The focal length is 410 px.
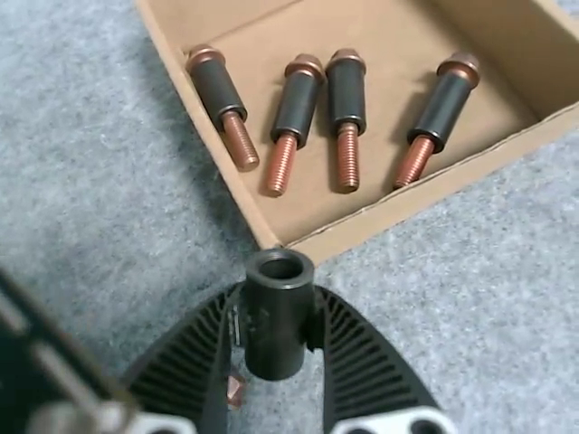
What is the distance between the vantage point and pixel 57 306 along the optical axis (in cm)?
17.5

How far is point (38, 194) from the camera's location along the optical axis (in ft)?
0.658

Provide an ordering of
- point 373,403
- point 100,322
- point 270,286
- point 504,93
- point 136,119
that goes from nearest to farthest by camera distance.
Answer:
point 373,403
point 270,286
point 100,322
point 504,93
point 136,119

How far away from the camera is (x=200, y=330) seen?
10.2cm

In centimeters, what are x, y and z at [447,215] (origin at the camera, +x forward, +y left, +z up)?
(17.4, -6.2, 0.1)

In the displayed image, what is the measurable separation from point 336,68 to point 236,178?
8.4cm

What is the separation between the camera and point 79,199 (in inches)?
7.74

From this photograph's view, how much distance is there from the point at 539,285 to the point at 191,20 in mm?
205

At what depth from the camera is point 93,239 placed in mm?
187

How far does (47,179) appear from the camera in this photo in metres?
0.204

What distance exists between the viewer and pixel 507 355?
0.491 ft

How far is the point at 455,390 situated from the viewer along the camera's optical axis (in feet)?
0.482

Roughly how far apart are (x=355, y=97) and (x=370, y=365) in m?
0.130

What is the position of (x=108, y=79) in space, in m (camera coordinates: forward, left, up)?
(0.228, 0.107, 0.077)

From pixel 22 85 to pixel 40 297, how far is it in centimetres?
13.1

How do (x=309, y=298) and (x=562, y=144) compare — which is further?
(x=562, y=144)

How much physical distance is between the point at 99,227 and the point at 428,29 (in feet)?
0.627

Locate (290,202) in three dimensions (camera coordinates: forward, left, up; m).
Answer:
(0.182, 0.004, 0.007)

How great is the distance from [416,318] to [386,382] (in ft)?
0.249

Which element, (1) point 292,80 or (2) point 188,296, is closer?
(2) point 188,296

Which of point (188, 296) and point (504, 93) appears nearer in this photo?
point (188, 296)

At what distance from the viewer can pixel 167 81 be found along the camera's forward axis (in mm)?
222

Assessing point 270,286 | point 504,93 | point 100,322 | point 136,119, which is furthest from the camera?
point 136,119
